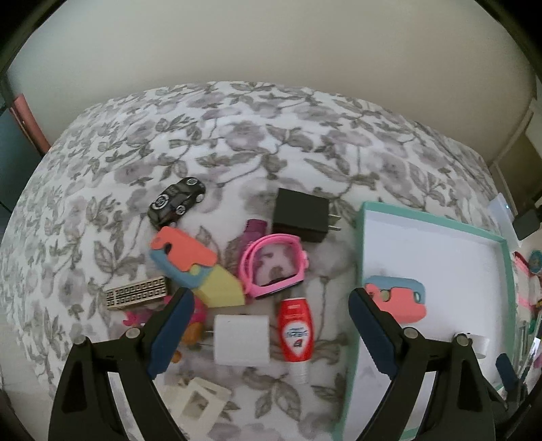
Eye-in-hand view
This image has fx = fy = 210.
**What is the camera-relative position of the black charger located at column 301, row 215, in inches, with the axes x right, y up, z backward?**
(1.1, 0.6, -7.3)

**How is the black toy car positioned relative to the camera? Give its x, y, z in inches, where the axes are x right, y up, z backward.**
(-3.7, 1.5, -7.9)

